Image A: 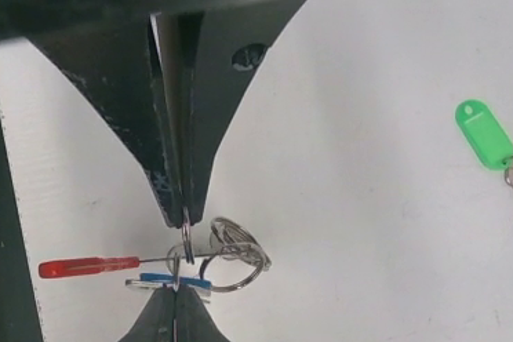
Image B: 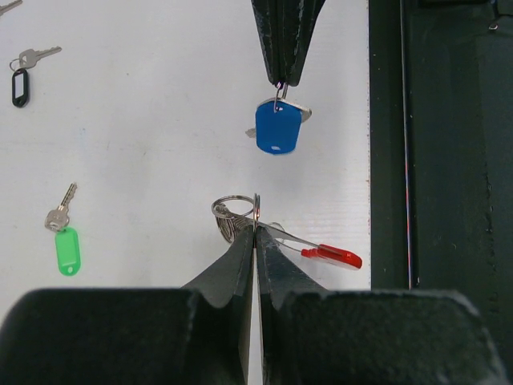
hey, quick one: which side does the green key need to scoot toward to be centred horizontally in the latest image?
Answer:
Right
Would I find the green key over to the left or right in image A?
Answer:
Right
